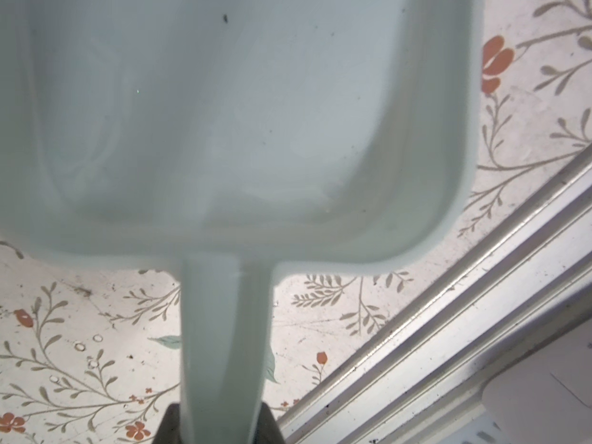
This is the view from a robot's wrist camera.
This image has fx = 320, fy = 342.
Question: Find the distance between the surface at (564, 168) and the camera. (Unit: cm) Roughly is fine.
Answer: Depth: 16 cm.

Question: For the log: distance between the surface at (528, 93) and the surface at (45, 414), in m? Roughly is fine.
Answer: Roughly 0.27 m in a straight line.

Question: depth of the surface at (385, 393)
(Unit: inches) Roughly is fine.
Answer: It's 8 in away.

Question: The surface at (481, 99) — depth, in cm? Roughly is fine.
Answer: It's 14 cm away.

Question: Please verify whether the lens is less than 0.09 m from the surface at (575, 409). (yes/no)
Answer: No.

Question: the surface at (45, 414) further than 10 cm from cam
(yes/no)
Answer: Yes.

